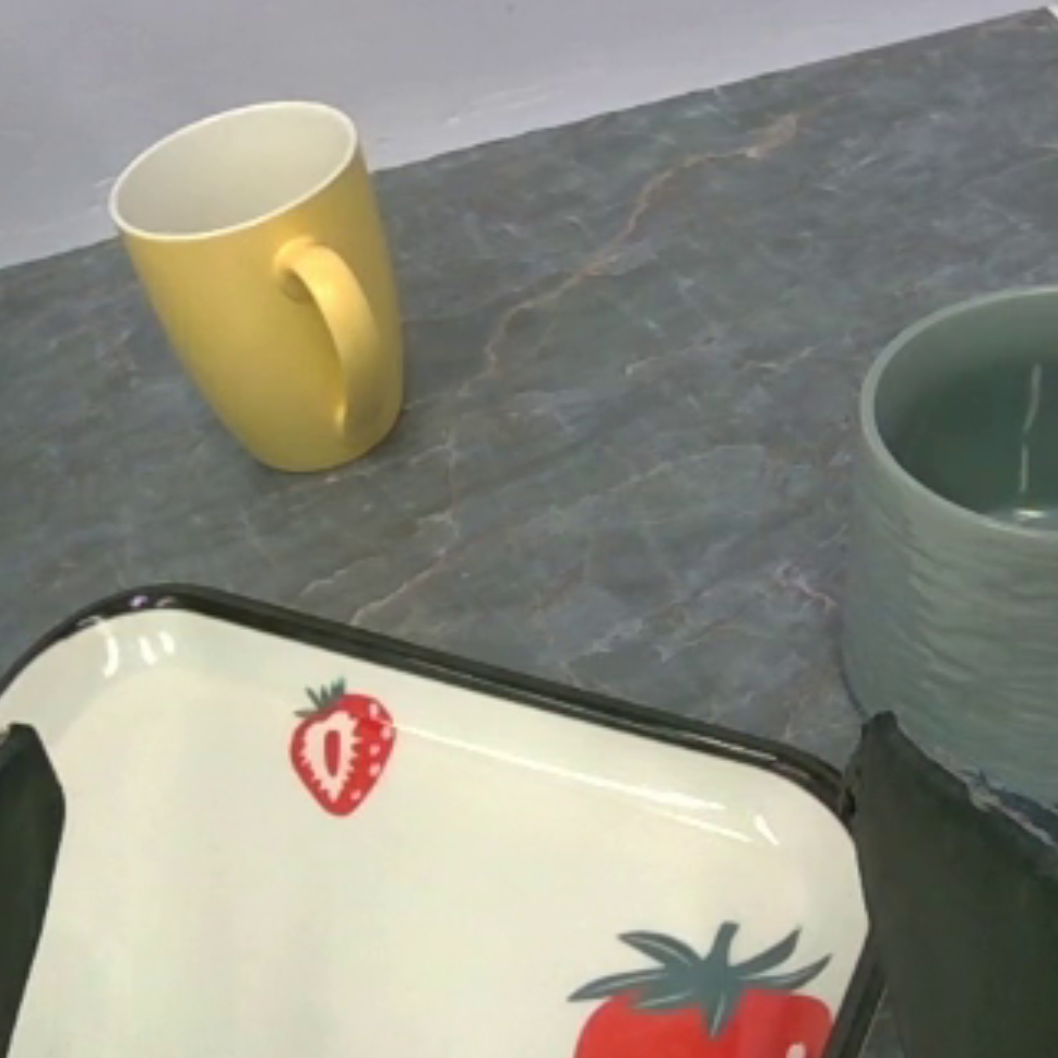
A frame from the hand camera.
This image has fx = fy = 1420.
The length of the yellow mug @ (273, 260) is about 12.0 cm.
To fit around the yellow mug @ (273, 260), the fingers should spread 7.2 cm.
Between the yellow mug @ (273, 260) and the strawberry tray @ (447, 1007), the object deeper in the scene is the yellow mug.
